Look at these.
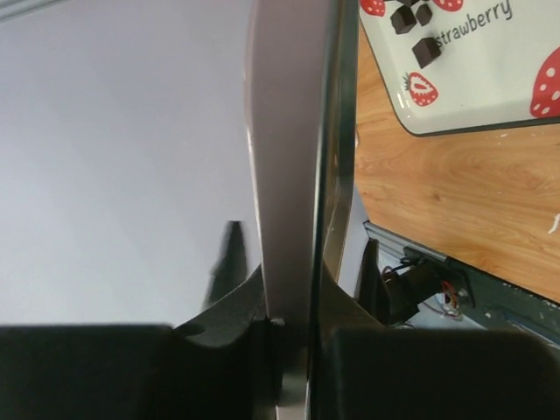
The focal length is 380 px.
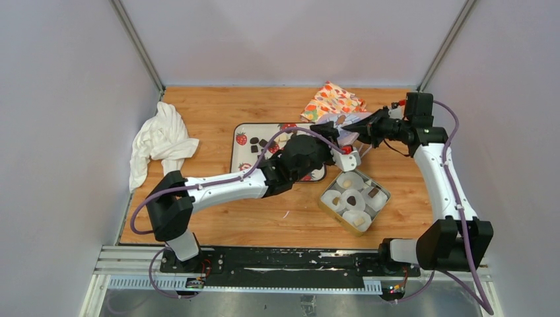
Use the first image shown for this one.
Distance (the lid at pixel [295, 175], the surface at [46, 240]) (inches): 35.9
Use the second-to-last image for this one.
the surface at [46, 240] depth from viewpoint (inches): 32.8
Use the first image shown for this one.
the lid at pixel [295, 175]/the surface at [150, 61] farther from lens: surface at [150, 61]
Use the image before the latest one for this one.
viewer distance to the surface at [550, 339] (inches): 17.9
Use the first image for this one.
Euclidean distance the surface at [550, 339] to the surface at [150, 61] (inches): 34.0
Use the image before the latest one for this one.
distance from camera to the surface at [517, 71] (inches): 12.7
